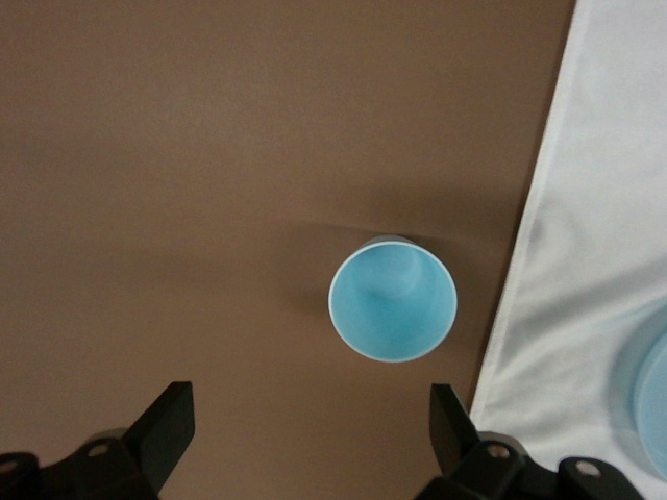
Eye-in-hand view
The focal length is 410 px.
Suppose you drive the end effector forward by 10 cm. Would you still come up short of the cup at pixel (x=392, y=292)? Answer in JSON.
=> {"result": true}
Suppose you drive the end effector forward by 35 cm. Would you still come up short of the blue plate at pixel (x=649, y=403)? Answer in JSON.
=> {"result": false}
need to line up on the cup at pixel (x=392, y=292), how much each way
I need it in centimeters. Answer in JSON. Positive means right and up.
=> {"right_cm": 5.5, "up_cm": 1.7}
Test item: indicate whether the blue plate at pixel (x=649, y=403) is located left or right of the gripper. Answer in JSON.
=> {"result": "right"}
